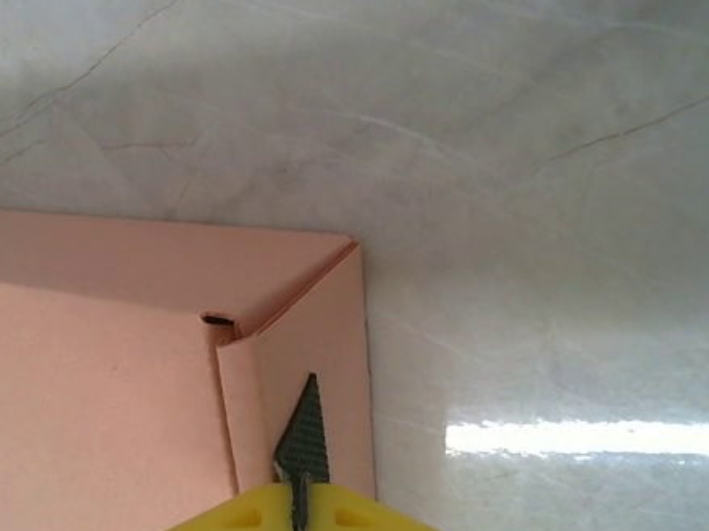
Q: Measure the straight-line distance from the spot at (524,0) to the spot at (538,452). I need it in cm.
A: 7.7cm
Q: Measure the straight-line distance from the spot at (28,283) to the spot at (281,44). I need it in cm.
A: 6.2cm
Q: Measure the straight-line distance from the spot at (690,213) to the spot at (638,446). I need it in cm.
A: 4.1cm
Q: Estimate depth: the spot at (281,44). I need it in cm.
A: 11.3cm
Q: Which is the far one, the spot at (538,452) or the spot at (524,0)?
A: the spot at (538,452)
